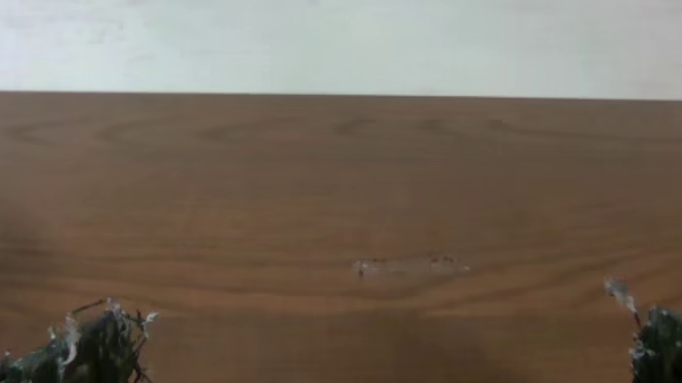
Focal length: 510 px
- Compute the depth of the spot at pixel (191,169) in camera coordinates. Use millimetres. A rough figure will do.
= 475
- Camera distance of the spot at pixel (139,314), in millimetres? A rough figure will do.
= 329
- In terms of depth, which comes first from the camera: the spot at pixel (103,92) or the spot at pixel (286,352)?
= spot at pixel (286,352)
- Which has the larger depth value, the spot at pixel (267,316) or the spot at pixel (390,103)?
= spot at pixel (390,103)
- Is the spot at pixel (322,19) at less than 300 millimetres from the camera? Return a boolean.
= false
